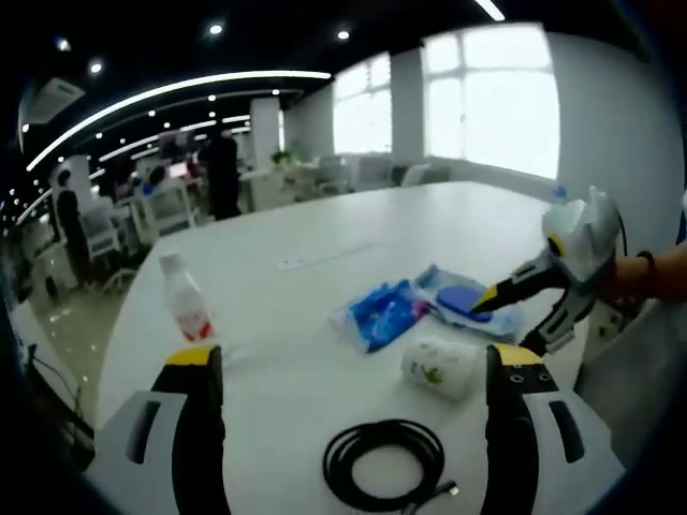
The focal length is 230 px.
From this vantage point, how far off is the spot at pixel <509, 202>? About 1.158 m.
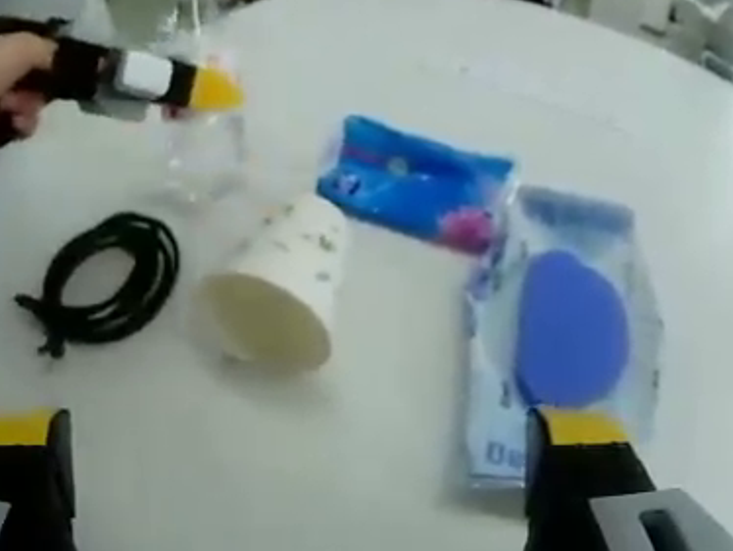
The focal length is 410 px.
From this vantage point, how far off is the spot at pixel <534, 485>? About 0.085 m.
